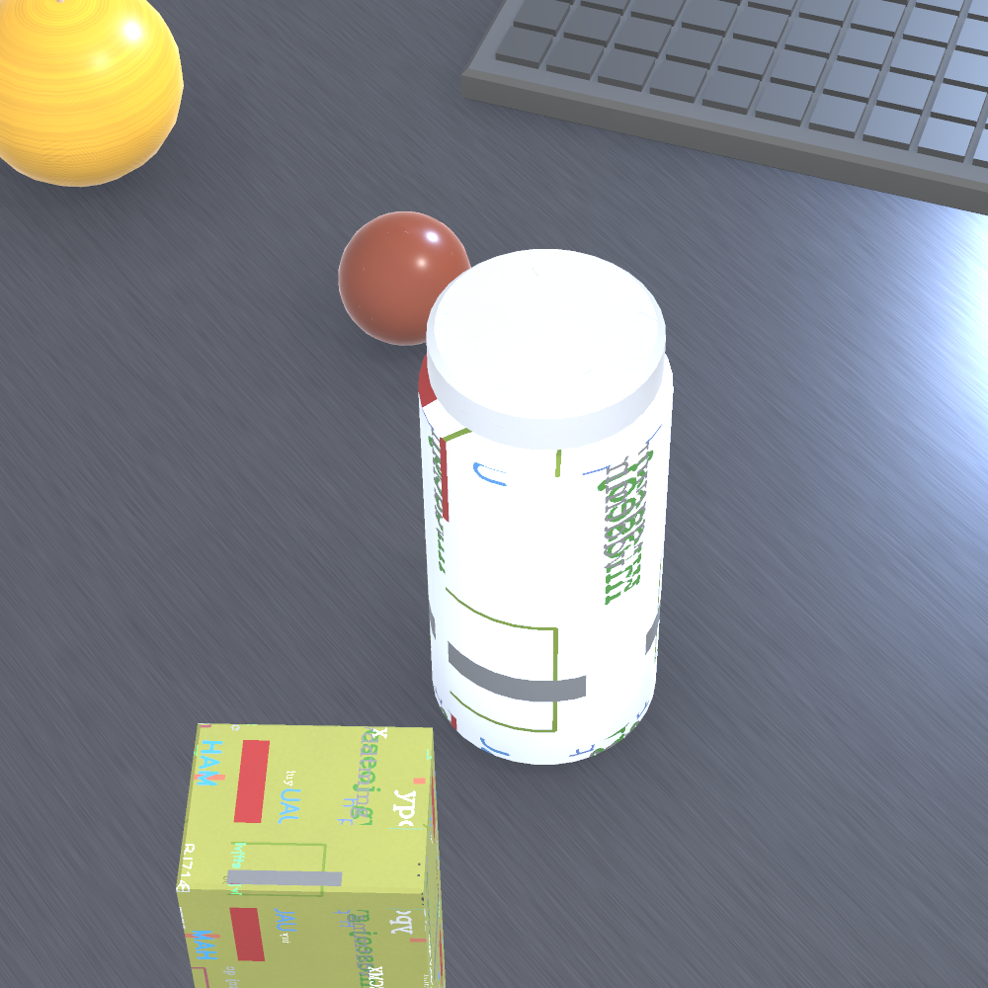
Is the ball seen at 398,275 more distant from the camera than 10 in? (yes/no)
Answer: yes
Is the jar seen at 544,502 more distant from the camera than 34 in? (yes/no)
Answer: no
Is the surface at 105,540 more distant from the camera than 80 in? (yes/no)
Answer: no
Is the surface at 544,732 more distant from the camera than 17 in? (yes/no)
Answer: yes
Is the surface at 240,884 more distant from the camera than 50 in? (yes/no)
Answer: no
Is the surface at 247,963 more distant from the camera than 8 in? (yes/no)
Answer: yes
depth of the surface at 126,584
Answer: 30.0 in
